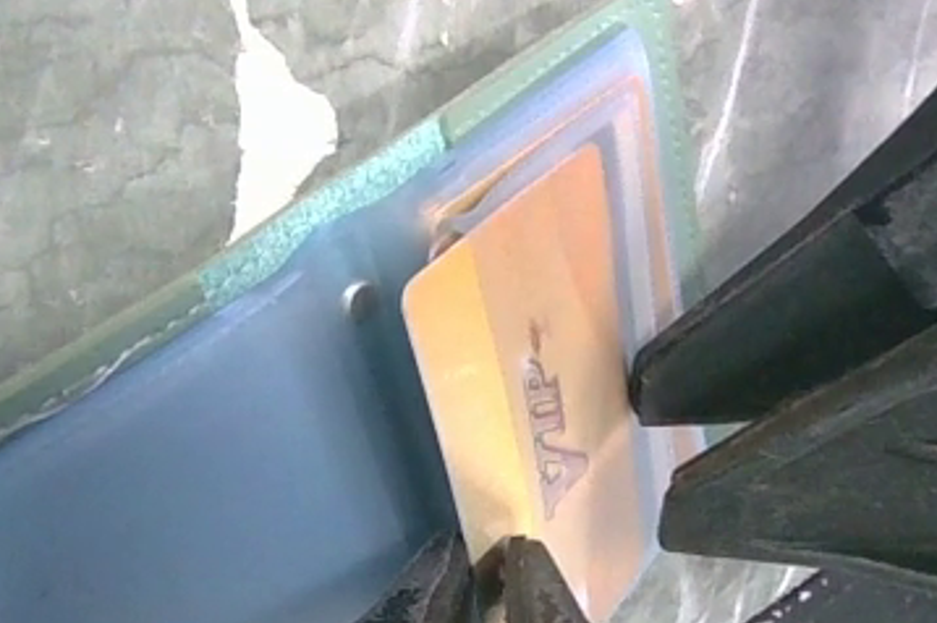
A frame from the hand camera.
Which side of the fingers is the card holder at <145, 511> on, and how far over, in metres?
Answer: 0.050 metres to the left
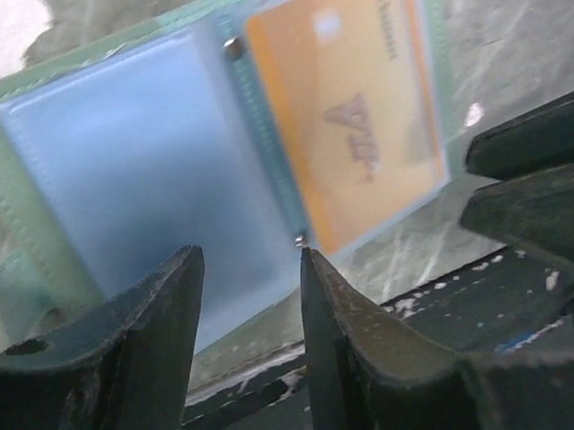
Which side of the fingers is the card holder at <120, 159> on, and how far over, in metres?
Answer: 0.041 metres to the left
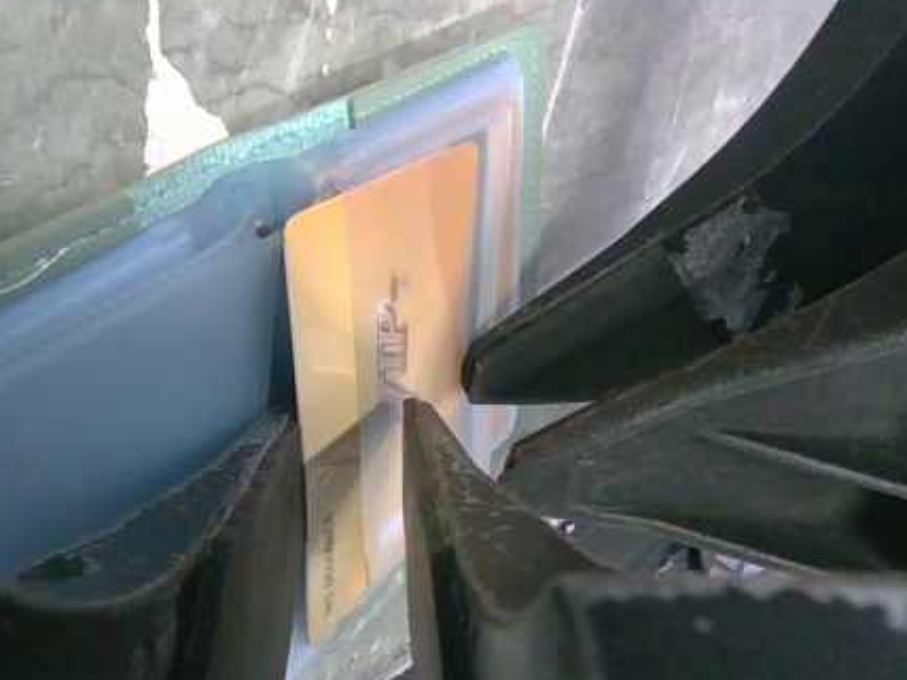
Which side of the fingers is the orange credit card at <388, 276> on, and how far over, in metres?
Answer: 0.001 metres to the left
